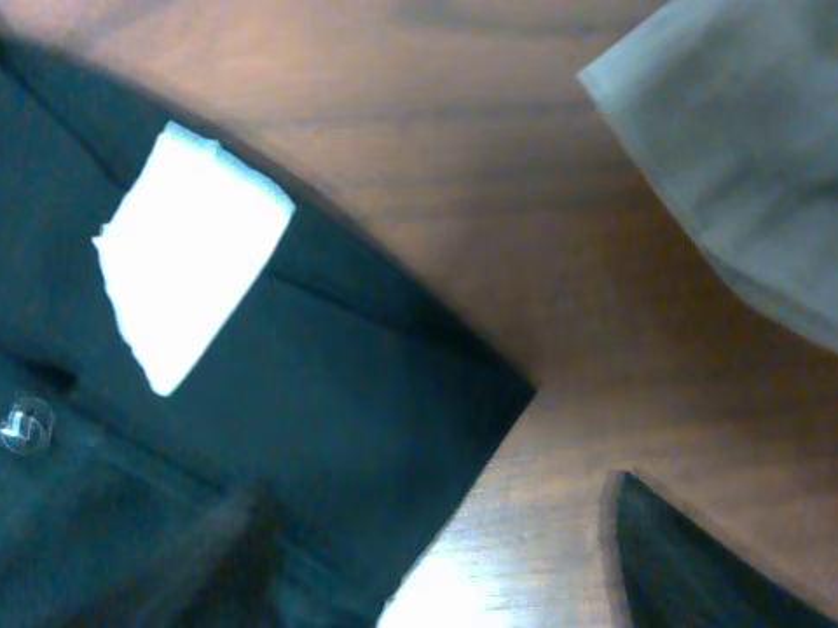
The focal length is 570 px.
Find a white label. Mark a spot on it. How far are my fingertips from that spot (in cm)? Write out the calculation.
Where the fingertips would meet: at (437, 519), depth ≈ 9.5 cm
White label: at (185, 243), depth ≈ 15.9 cm
Forward = object depth - fingertip depth = 15.9 - 9.5 = 6.4 cm
Right of the fingertips ≈ -7.1 cm
Down from the fingertips ≈ -5.4 cm
Distance = √(forward² + right² + down²) = √(6.4² + (-7.1)² + (-5.4)²) = 11.0 cm
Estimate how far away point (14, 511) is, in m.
0.15
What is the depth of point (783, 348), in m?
0.14
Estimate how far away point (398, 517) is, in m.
0.15
